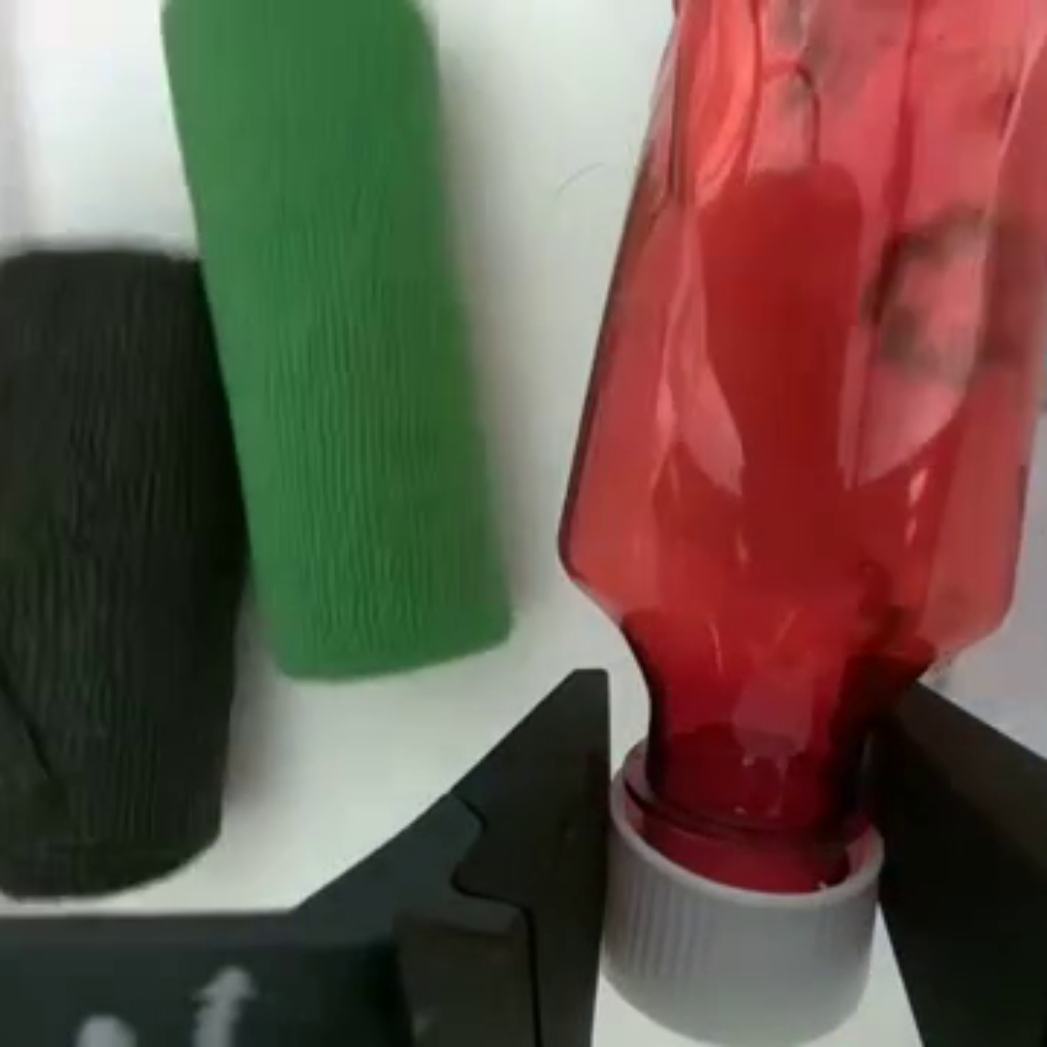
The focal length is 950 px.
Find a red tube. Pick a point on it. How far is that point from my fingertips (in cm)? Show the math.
Where the fingertips would meet: at (720, 698), depth ≈ 11.0 cm
Red tube: at (815, 408), depth ≈ 7.8 cm
Forward = object depth - fingertip depth = 7.8 - 11.0 = -3.2 cm
Right of the fingertips ≈ 0.5 cm
Down from the fingertips ≈ -2.9 cm
Total distance = sqrt(forward^2 + right^2 + down^2) = sqrt((-3.2)^2 + 0.5^2 + (-2.9)^2) = 4.3 cm
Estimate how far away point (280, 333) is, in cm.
14.1
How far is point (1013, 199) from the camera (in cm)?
7.8
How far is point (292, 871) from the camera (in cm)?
18.9
